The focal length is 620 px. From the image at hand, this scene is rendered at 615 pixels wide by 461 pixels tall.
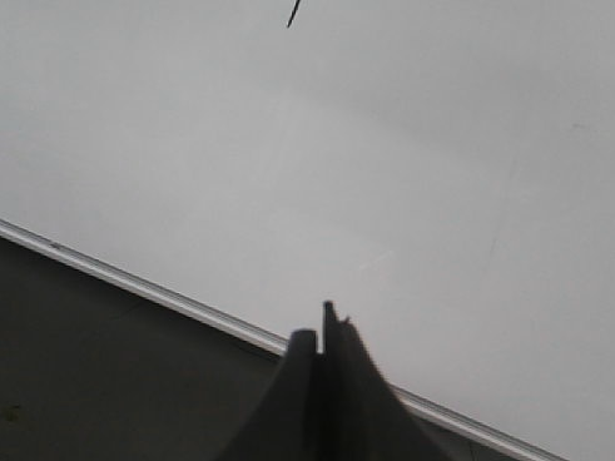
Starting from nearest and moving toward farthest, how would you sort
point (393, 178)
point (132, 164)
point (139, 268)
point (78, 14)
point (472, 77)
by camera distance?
point (472, 77) < point (393, 178) < point (78, 14) < point (132, 164) < point (139, 268)

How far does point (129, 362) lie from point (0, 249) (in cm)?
38.8

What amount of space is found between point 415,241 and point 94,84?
0.899 feet

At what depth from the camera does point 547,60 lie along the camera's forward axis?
367 mm

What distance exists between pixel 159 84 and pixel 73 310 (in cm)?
94.1

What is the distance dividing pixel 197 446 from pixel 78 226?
2.412ft

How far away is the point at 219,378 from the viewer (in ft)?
4.022

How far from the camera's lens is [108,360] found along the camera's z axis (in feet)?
4.058

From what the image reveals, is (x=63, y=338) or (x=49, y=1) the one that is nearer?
(x=49, y=1)

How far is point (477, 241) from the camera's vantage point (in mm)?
426

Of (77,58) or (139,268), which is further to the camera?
(139,268)

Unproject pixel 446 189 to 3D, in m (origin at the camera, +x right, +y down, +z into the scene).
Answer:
(0.095, -0.028, 0.419)

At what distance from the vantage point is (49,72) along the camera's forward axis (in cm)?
49.0

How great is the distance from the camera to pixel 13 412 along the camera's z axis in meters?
1.181

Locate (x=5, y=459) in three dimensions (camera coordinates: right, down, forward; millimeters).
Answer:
(-540, 408, 1140)

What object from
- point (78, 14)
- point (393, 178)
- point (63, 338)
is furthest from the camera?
point (63, 338)

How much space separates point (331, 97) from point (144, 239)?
0.212 meters

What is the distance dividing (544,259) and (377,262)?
11.6 centimetres

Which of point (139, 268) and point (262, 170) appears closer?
point (262, 170)

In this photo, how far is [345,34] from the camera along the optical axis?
1.316 ft

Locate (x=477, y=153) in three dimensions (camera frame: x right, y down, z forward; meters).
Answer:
(0.112, -0.051, 0.403)

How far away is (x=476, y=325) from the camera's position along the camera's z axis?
0.452m

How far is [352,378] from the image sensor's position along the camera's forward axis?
92 mm
